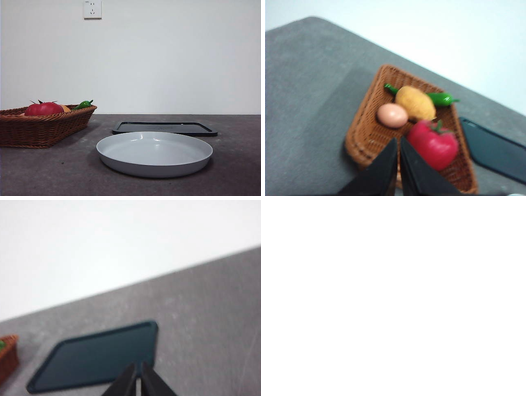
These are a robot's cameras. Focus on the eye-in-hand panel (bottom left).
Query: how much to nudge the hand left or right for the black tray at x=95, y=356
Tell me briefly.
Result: 8.7 centimetres to the left.
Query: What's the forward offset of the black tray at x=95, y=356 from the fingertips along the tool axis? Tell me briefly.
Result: 29.0 centimetres forward.
